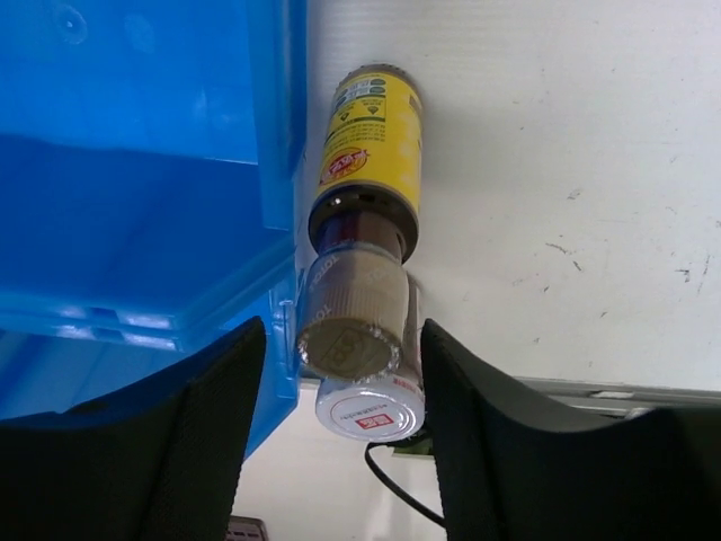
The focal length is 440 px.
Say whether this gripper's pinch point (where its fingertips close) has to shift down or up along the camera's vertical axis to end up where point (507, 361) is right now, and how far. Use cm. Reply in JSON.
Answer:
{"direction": "down", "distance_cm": 5.1}

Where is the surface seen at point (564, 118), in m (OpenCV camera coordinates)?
(0.101, -0.078, 0.216)

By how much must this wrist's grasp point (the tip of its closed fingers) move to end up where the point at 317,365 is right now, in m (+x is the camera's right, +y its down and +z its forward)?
(-0.005, 0.006, -0.035)

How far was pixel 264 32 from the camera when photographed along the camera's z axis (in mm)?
150

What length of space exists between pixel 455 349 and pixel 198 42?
184 millimetres

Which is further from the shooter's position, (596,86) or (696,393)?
(696,393)

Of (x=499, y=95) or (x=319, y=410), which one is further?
(x=319, y=410)

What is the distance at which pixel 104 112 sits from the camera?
0.750 ft

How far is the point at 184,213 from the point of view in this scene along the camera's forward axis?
213 mm

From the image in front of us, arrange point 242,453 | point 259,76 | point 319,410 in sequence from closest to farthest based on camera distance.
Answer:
point 242,453 < point 259,76 < point 319,410

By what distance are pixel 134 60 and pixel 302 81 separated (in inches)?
3.51

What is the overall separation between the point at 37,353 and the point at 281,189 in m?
0.254

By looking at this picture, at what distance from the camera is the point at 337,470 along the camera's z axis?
1.712 feet

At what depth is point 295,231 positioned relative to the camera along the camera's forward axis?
21.4cm

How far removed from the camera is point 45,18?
0.199 metres

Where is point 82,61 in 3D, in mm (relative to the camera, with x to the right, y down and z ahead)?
(-135, -105, 211)

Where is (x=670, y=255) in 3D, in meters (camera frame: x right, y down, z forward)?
(0.191, -0.014, 0.269)

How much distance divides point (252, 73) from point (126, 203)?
0.326ft

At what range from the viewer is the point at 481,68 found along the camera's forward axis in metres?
0.202

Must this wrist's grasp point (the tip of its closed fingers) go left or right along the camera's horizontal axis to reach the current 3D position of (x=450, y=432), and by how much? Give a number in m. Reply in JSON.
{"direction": "right", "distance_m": 0.026}

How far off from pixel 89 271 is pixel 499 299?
0.803 ft

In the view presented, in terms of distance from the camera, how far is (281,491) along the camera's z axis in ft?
1.934

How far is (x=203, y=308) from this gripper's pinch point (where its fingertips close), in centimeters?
6.5

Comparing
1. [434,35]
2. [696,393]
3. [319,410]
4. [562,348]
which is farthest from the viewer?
[696,393]

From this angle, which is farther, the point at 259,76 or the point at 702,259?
the point at 702,259

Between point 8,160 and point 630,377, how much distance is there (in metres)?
0.450

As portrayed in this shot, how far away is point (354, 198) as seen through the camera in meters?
0.131
